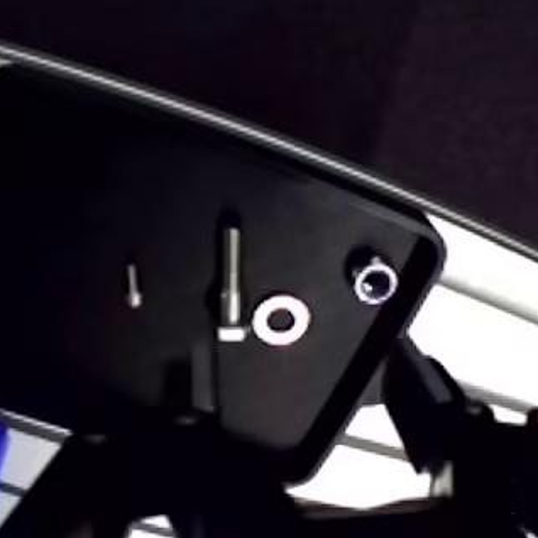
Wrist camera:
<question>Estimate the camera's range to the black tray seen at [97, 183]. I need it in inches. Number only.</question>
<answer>10.0</answer>
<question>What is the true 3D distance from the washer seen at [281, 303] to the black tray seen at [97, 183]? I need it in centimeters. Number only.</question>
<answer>9.2</answer>
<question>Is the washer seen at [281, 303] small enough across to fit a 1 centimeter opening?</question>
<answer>No</answer>
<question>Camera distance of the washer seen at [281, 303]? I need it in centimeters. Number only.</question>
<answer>27.4</answer>
